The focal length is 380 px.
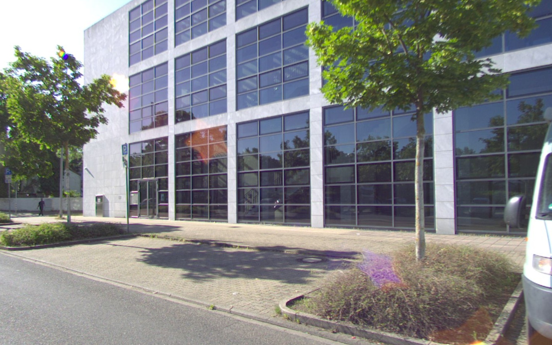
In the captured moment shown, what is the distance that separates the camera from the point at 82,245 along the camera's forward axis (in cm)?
1227

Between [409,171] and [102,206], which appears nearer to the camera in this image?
[102,206]

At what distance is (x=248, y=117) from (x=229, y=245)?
32.0 feet

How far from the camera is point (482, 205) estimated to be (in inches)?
529

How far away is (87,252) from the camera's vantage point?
425 inches

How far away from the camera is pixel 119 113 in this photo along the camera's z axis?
90.1ft

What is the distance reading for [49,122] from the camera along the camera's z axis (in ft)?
44.1

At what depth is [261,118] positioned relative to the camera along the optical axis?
19.3 meters

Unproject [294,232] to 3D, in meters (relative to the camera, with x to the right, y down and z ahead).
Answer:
(0.72, 2.39, 15.48)

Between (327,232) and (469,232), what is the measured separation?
16.3 feet

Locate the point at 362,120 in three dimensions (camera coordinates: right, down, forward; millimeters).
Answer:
(3586, -2112, 16303)

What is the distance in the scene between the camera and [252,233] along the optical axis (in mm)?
15041

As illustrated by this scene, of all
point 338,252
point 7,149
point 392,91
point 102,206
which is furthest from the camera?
point 102,206

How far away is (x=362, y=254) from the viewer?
31.7 feet

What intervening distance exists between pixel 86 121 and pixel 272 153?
8.95 meters

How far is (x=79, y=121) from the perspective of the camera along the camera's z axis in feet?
40.6

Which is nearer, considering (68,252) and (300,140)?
(68,252)

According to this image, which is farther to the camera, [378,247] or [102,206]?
[102,206]

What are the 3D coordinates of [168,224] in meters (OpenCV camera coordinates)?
(-6.17, 2.93, 21.30)

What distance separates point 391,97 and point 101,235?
1166cm

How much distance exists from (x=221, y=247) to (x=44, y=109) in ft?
24.9

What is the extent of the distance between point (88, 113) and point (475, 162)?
14355 millimetres

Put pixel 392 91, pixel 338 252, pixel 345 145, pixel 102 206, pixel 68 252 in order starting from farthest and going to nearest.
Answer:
pixel 102 206
pixel 345 145
pixel 68 252
pixel 338 252
pixel 392 91
